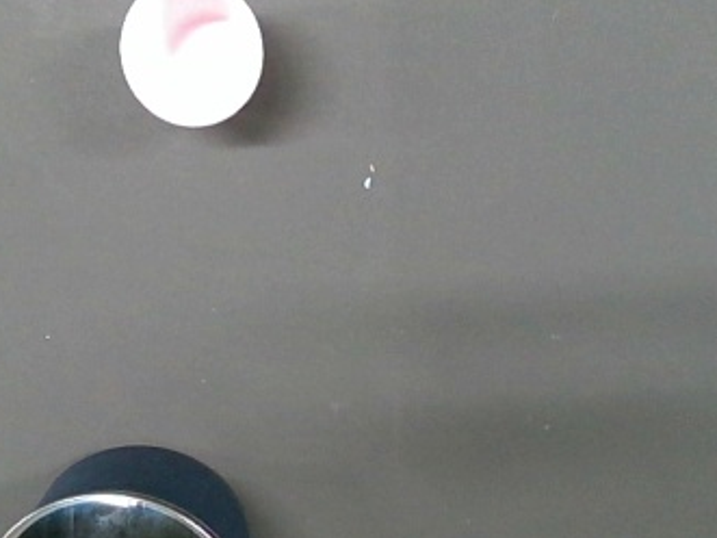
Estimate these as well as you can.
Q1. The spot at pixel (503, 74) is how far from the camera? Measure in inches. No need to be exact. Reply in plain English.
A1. Roughly 21 inches from the viewpoint.

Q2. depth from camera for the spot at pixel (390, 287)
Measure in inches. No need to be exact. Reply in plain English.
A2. Roughly 22 inches from the viewpoint.

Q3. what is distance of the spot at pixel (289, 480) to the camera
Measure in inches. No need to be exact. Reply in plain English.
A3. Close to 23 inches.

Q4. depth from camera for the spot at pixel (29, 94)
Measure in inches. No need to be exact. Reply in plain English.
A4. 21 inches.

